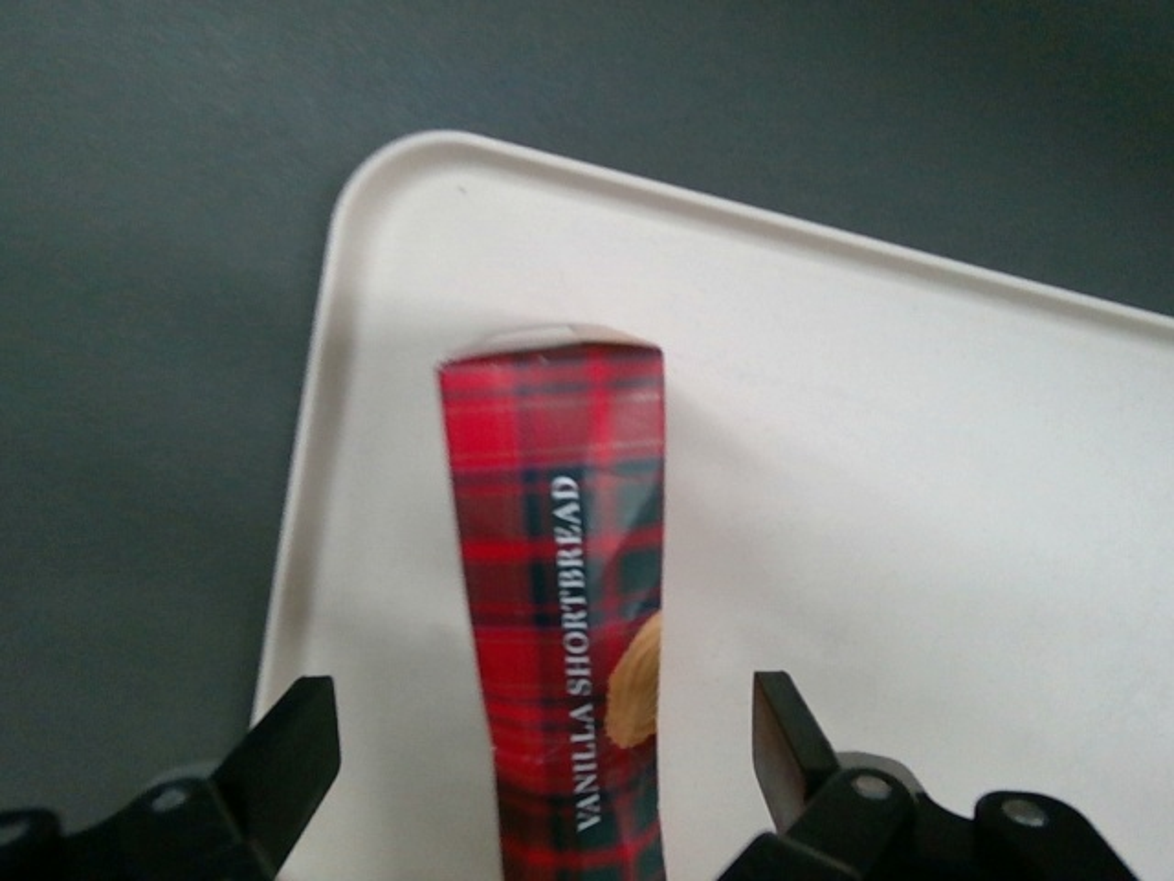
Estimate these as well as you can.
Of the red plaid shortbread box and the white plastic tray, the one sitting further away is the white plastic tray.
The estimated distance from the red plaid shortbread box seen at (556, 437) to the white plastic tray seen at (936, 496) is 17.2 centimeters.
